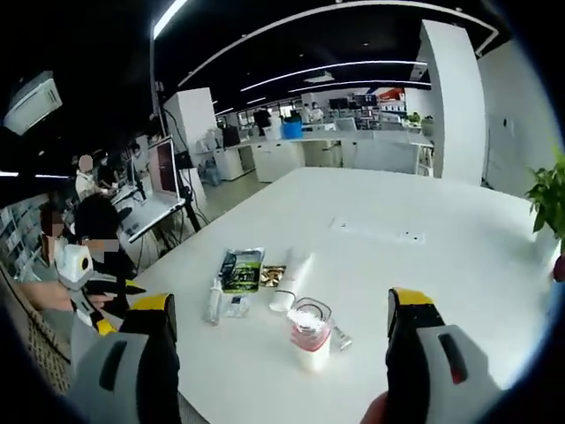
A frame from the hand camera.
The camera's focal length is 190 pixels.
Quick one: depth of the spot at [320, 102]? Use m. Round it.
4.85 m.

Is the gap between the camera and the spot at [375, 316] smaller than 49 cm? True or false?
True.

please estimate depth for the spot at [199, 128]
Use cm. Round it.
389 cm.

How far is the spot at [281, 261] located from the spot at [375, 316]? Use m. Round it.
0.27 m.

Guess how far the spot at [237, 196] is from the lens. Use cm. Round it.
288 cm.

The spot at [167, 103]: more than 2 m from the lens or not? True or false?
True.

